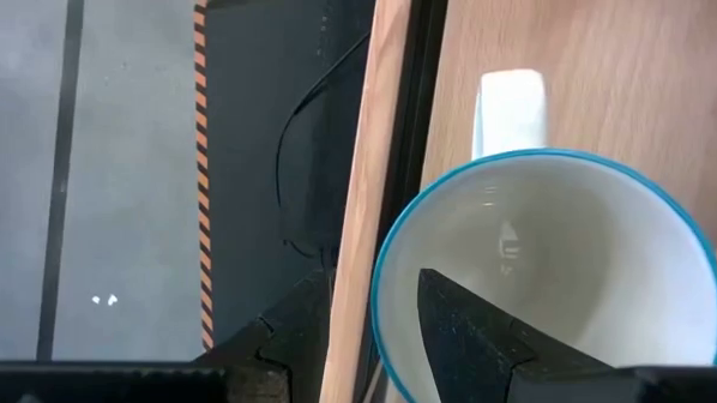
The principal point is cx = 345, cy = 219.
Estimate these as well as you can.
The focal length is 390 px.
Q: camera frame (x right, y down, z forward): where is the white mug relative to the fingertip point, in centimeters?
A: (5.3, -1.6, 0.9)
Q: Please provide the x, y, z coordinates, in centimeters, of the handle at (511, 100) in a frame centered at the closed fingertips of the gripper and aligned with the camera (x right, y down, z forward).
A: (3.7, -5.2, -0.1)
